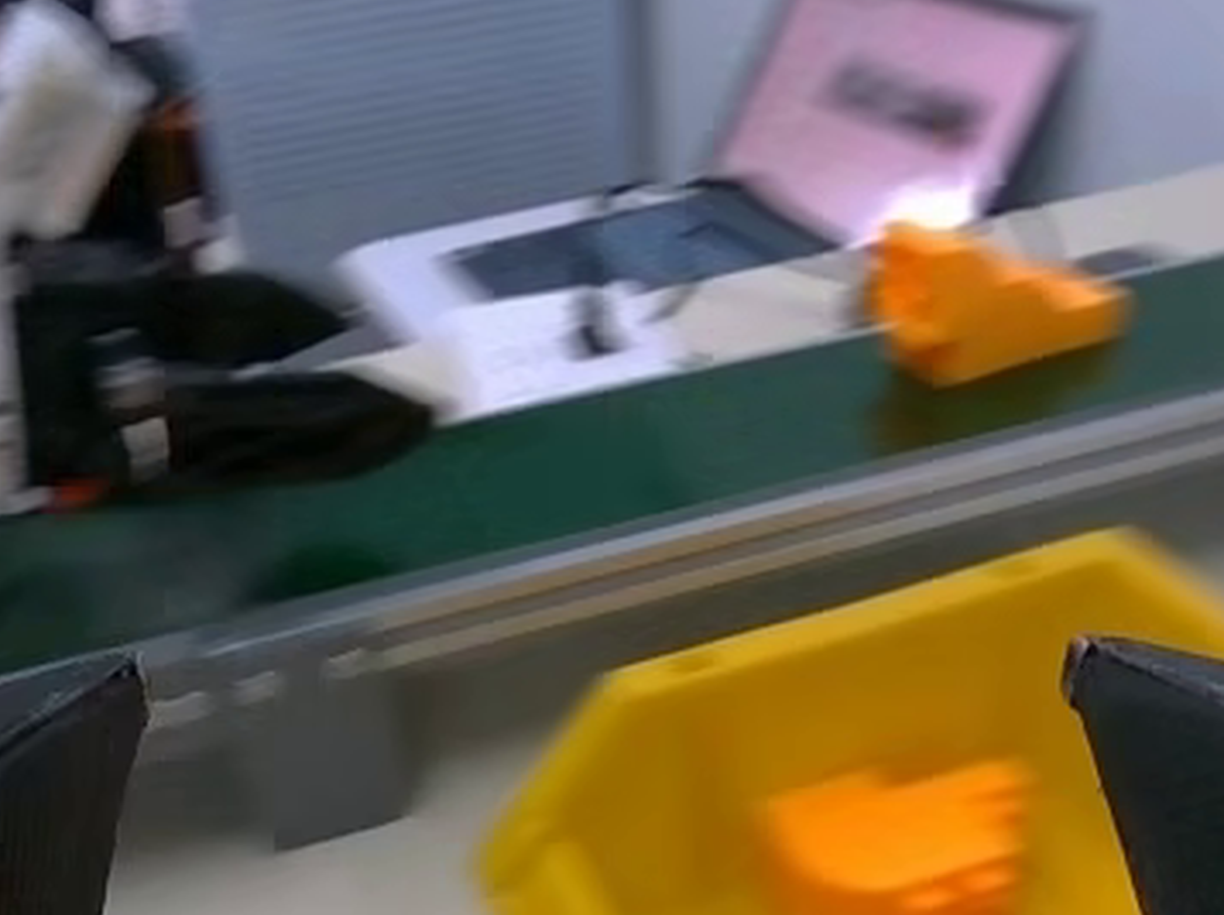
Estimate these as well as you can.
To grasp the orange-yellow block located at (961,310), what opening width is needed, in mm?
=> 39
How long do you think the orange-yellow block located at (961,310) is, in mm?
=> 67
